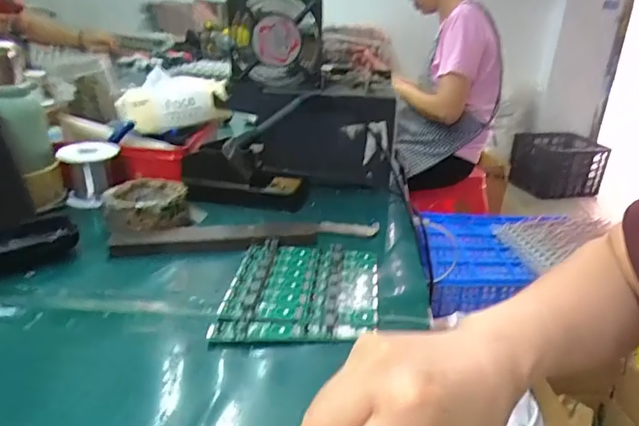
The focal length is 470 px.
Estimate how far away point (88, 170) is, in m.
0.55
